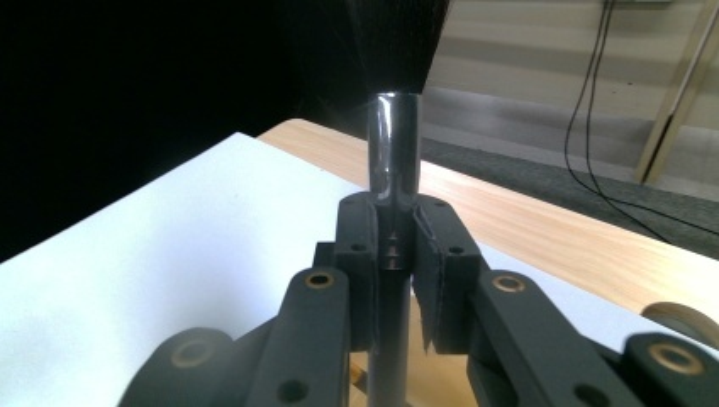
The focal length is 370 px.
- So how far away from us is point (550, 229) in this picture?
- 34.7 cm.
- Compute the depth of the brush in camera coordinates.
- 8.1 cm.
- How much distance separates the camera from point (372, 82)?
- 7.9 cm.
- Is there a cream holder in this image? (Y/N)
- N.
